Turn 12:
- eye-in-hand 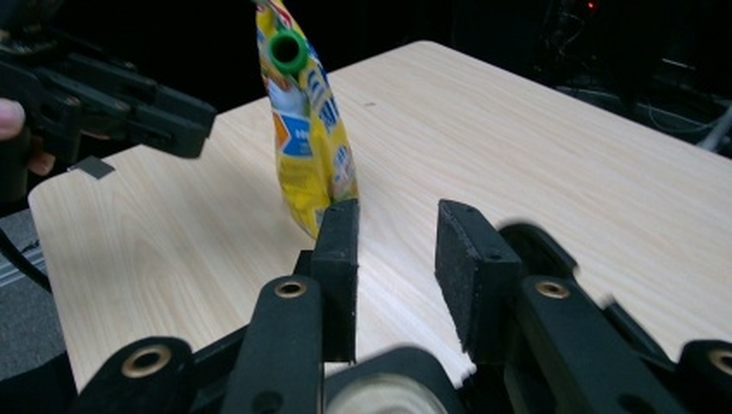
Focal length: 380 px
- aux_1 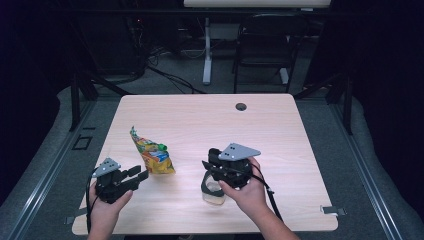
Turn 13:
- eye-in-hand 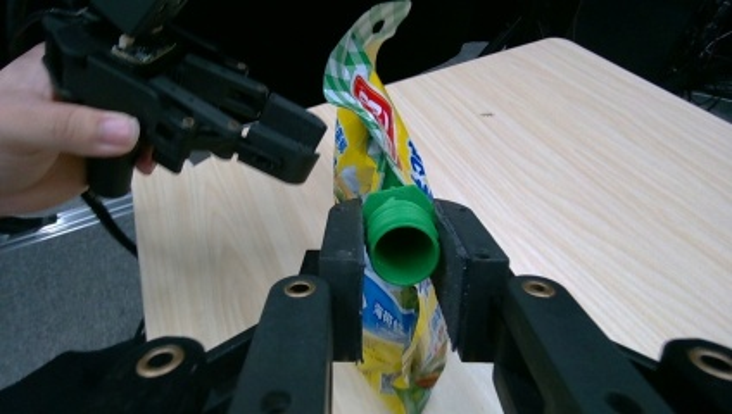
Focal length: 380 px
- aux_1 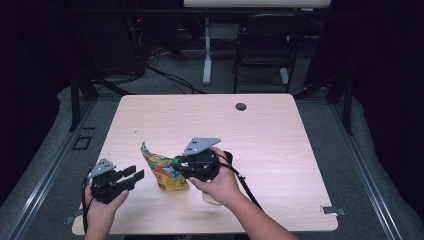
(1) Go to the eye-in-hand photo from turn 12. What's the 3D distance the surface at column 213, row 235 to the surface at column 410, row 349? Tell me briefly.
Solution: Roughly 229 millimetres.
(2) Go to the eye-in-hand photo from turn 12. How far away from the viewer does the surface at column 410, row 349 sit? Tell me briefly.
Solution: About 177 millimetres.
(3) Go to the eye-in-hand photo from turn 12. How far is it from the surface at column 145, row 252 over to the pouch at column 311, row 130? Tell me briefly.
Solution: Somewhere around 202 millimetres.
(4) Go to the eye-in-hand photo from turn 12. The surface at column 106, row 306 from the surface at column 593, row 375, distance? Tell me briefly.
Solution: Roughly 338 millimetres in a straight line.
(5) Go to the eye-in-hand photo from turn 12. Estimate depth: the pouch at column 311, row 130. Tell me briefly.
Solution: Around 236 millimetres.
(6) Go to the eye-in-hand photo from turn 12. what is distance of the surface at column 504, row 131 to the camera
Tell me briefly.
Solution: 444 millimetres or so.
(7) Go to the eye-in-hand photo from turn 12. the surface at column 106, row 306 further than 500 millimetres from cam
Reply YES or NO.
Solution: NO
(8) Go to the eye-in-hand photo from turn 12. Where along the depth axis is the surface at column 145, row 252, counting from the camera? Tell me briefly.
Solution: Maybe 325 millimetres.
